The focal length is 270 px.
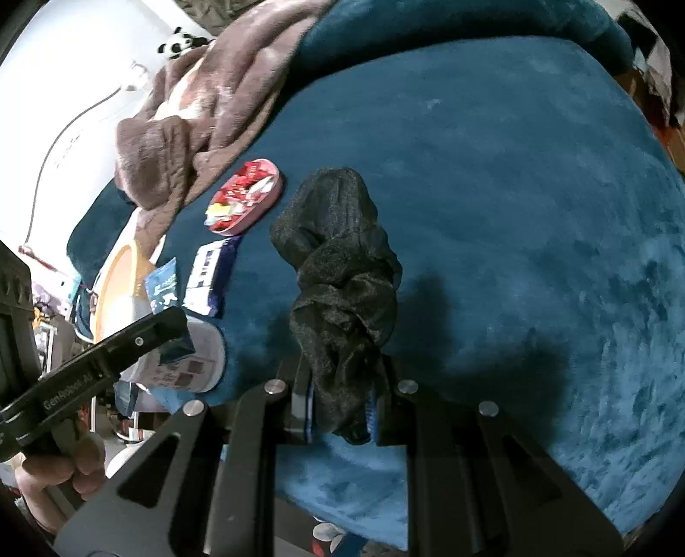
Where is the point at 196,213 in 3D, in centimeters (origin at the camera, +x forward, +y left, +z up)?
(50.4, 32.0, 14.1)

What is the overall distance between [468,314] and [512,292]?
4.3 centimetres

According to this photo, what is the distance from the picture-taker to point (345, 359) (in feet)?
0.26

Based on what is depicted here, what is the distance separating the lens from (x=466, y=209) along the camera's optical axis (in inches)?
9.27

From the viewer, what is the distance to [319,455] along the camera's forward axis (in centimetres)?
21.0

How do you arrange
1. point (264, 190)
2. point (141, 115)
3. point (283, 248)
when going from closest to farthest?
1. point (283, 248)
2. point (264, 190)
3. point (141, 115)

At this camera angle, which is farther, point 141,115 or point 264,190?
point 141,115

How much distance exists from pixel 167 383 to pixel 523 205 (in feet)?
1.40

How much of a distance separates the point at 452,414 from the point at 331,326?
0.05 m

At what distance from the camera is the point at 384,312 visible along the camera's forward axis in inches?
3.62

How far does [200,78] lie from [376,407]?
0.74 meters

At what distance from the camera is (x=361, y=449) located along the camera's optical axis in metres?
0.20

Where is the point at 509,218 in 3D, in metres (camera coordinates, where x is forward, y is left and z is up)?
(0.211, -0.159, 0.056)

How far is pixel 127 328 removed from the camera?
0.384 ft

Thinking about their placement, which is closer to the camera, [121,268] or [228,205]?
[228,205]

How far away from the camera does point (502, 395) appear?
6.40 inches

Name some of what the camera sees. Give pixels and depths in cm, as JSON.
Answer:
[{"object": "bunched dark sock", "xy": [338, 274], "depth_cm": 9.7}]

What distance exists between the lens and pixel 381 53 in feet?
1.40
